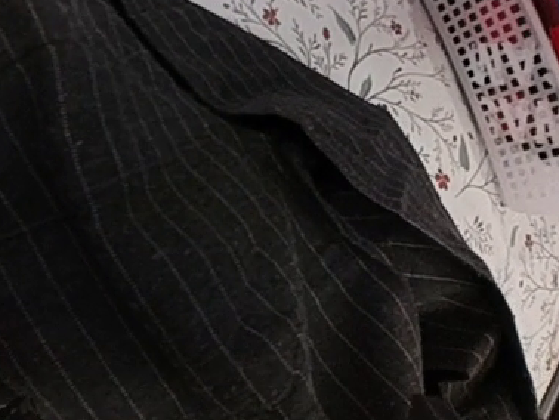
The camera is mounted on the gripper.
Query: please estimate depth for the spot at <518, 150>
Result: The camera is 39.5 centimeters from the spot at <518, 150>.
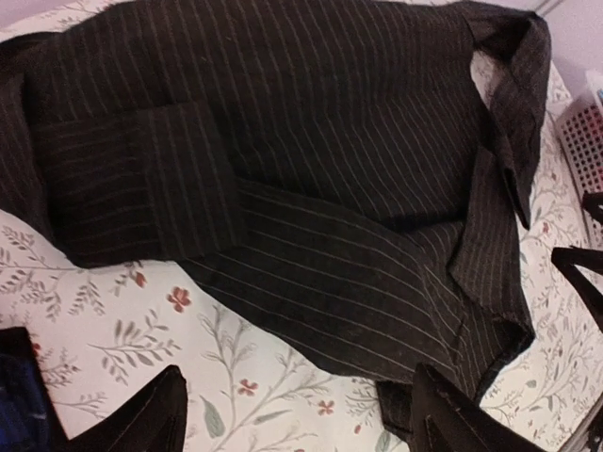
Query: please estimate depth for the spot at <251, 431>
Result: The camera is 19.8 centimeters from the spot at <251, 431>.
